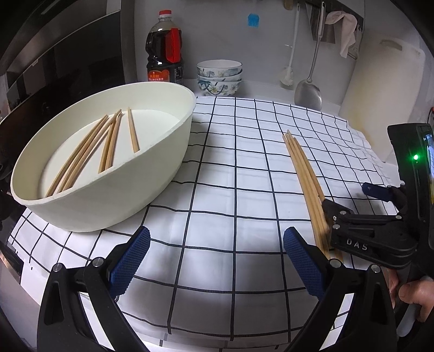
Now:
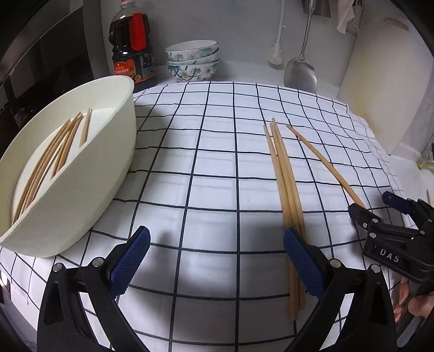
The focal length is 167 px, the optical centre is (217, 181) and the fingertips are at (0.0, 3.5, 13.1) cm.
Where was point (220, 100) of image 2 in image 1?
[246, 114]
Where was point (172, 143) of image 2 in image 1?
[215, 144]
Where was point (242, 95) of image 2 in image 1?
[262, 111]
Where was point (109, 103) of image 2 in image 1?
[158, 106]
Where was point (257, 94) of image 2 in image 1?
[274, 111]
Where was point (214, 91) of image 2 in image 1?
[239, 105]
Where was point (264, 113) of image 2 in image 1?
[281, 126]
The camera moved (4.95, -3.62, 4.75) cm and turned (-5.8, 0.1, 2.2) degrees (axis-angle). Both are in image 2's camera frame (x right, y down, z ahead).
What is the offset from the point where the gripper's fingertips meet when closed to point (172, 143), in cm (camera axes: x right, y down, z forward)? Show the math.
In image 1: (215, 144)
Lens distortion: small
Without the rotation = (215, 144) rotated by (5.8, -0.1, -2.2) degrees = (213, 126)
Shift in x = 213 - 172 = 41 px
Pixels from centre = 213 - 217 = -4 px
Depth = (focal length · move right - pixels from centre · move ahead) / shift = (167 · 4.95 - (-4) · 4.75) / 41 = (826.65 - (-19)) / 41 = 845.65 / 41 = 20.6 cm
Right of the camera ≈ -5.7 cm
Down from the camera ≈ -4.8 cm
Offset = (right, down, depth) - fingertips = (-5.7, -4.8, 20.6) - (0.0, 3.5, 13.1) = (-5.7, -8.3, 7.5) cm
Between the fingers? no
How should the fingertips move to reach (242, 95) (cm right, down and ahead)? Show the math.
In image 1: (262, 111)
Lens distortion: too large to triangulate
Depth by eye ≈ 28.2 cm
Right of the camera ≈ 4.7 cm
Down from the camera ≈ -16.2 cm
Offset = (right, down, depth) - fingertips = (4.7, -16.2, 28.2) - (0.0, 3.5, 13.1) = (4.7, -19.7, 15.1) cm
Between the fingers? no
